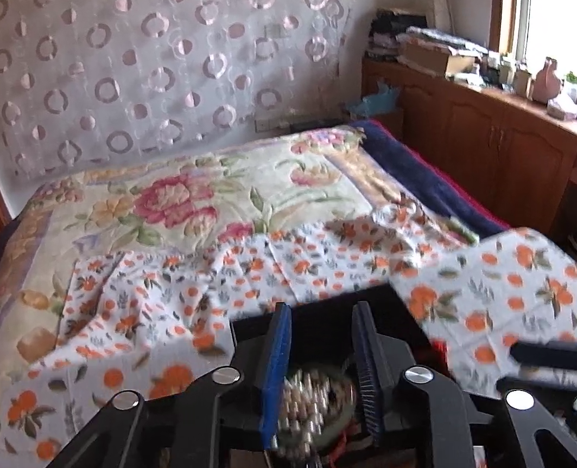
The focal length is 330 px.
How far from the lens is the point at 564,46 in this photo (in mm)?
1066

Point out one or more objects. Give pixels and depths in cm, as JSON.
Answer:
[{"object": "pearls", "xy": [310, 408], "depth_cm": 20.1}]

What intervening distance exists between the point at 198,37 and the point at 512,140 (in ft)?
5.52

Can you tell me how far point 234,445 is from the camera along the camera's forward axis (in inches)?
2.62

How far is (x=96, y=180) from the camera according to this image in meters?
1.11

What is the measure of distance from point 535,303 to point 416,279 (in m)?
0.14

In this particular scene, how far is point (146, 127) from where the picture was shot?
1.77 m

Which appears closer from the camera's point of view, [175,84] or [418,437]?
[418,437]

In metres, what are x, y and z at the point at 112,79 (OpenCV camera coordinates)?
(-1.003, -0.840, 1.529)

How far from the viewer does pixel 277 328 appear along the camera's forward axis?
0.348 feet

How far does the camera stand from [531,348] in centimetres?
14.2

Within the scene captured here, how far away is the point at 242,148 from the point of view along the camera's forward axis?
4.145 ft

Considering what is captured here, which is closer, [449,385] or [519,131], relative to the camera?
[449,385]

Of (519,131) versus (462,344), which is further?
(519,131)

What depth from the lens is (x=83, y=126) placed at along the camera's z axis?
1.60 m

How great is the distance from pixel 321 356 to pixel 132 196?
97.9 cm

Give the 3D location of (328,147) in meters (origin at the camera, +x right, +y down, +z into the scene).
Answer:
(0.151, -0.334, 1.251)

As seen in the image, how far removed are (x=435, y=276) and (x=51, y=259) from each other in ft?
2.97
